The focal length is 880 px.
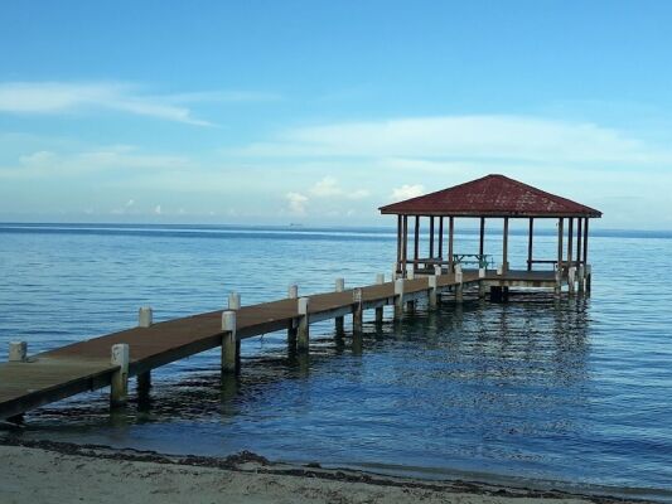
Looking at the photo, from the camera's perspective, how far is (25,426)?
13.0m

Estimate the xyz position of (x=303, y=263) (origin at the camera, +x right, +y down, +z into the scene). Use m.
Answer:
(-2.58, 0.95, 69.61)

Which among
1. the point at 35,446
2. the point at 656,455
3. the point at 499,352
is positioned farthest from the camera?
the point at 499,352

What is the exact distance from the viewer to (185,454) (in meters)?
11.8

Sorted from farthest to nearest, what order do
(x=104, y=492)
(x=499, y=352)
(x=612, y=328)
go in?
1. (x=612, y=328)
2. (x=499, y=352)
3. (x=104, y=492)

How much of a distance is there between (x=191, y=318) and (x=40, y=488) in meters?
12.1

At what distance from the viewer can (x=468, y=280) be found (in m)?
33.4

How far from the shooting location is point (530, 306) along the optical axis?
34105 mm

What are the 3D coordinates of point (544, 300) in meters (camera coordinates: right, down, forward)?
(8.67, 2.02, 36.48)

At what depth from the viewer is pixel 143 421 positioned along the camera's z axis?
13.9 meters

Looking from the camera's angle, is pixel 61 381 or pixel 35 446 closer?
pixel 35 446

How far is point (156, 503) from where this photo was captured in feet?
27.1

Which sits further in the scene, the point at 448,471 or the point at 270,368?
the point at 270,368

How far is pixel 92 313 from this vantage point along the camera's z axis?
30.6 meters

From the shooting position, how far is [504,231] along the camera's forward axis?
33792 millimetres

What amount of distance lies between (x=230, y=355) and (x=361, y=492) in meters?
9.68

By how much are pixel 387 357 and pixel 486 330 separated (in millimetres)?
6130

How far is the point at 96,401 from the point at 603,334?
1632 cm

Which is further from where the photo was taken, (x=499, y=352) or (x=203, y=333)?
(x=499, y=352)

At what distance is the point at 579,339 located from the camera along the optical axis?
24994 millimetres

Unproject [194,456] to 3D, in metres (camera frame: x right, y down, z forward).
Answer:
(-1.68, 2.45, 10.57)

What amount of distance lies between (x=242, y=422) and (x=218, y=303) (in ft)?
72.9

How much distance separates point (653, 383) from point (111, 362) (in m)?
10.9
